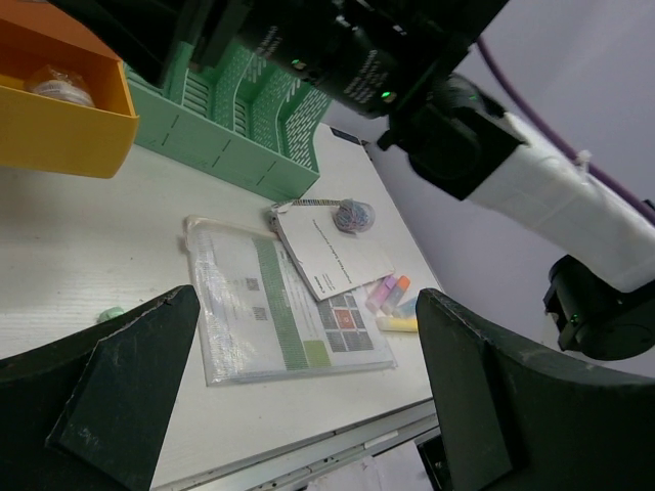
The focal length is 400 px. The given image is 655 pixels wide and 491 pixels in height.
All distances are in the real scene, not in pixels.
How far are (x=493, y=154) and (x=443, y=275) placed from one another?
75.3 cm

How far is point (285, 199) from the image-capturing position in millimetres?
710

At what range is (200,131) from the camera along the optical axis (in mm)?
578

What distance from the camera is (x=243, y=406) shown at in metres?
0.45

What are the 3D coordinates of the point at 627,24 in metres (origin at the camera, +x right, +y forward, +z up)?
(0.580, 0.750, 0.424)

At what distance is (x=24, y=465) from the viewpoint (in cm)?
6.8

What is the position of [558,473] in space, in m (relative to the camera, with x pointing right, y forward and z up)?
(0.039, 0.065, -0.037)

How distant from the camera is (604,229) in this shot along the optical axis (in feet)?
1.00

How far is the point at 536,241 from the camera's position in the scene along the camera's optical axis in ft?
2.76

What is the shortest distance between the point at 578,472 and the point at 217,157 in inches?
24.29

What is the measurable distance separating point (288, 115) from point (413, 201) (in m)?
0.41

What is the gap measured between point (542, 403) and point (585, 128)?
3.000 feet

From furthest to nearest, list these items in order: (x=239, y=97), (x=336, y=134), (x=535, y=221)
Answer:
(x=336, y=134)
(x=239, y=97)
(x=535, y=221)

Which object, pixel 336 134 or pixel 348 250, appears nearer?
pixel 348 250

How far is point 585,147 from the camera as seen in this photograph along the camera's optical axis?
2.579 ft

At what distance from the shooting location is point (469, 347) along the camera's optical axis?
96mm

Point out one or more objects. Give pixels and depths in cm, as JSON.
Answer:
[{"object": "spiral notepad", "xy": [328, 251], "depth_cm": 69.5}]

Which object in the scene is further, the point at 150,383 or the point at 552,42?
the point at 552,42
